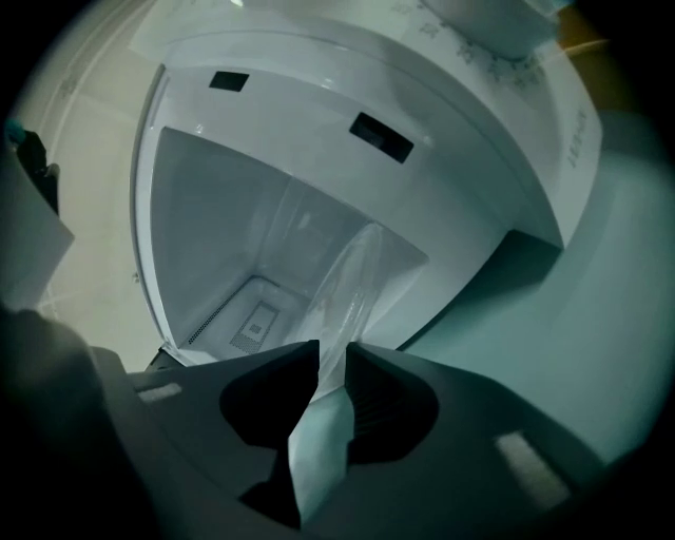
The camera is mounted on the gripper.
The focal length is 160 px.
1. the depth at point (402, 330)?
0.091 metres
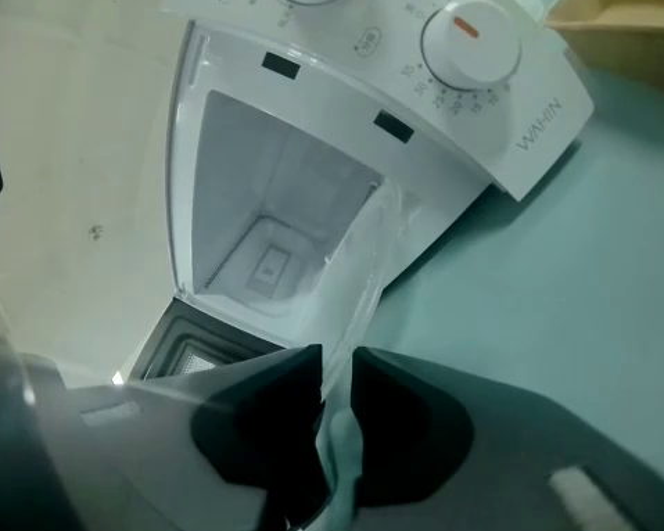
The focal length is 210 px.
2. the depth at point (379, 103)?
0.099 metres
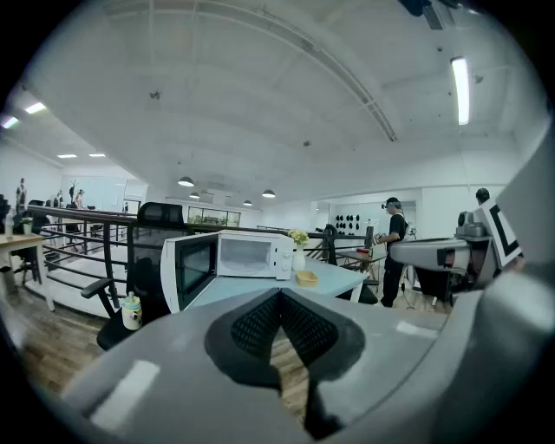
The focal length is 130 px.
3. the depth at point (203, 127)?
2.639 metres
